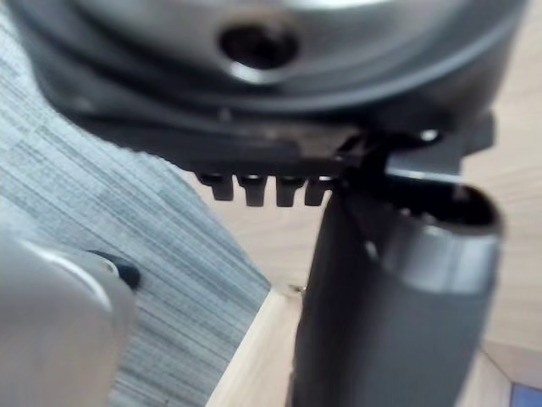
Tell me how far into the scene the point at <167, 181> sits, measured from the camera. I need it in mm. 565
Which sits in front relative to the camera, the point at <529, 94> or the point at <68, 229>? point at <529, 94>
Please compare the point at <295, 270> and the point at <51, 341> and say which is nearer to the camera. point at <51, 341>
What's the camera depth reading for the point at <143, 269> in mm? 526
